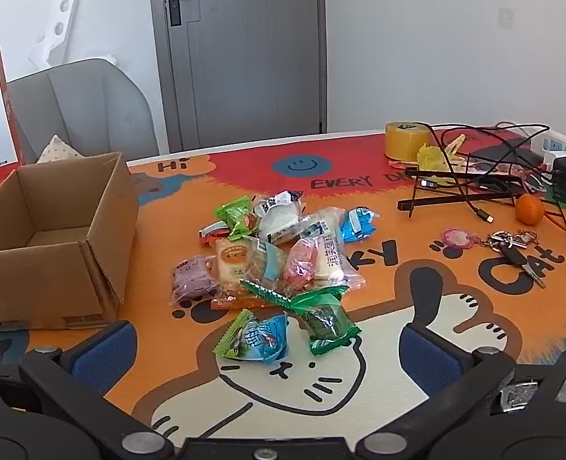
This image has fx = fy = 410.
### What is the true 3D distance from the spot at column 247, row 87 to the spot at column 254, row 327?
1951 mm

### How far into the scene is the spot at column 497, row 179, counting from the camera?
It's 583 mm away.

### is the spot at column 288, row 225 behind the spot at column 247, row 87 depth-wise
(Y/N)
N

### How far apart are the spot at column 533, row 185 and the spot at column 288, row 225 in real space, point to point?
That's roughly 439 mm.

### What distance is the spot at column 254, row 327 from the camera at?
323 mm or so.

### At what distance from the camera does the spot at column 207, row 210 appear?
The camera is 548 mm from the spot at column 207, row 210.

### Quick one: depth of the spot at column 194, row 343?
The depth is 347 mm.

